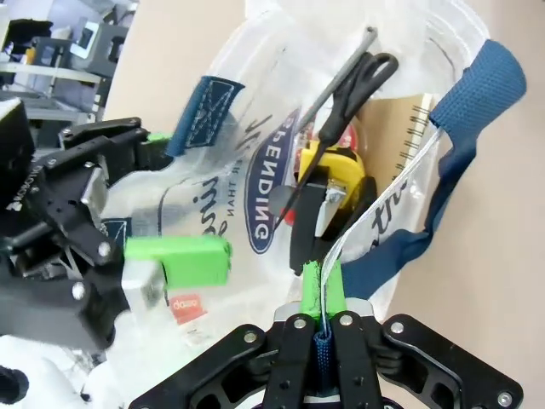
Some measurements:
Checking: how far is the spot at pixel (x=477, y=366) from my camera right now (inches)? Around 3 in.
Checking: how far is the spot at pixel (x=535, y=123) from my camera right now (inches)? Around 10 in.
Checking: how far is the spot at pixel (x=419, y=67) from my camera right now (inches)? Around 12 in.
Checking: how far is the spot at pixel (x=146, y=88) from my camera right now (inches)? Around 18 in.
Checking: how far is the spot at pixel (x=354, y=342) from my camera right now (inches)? Around 4 in.
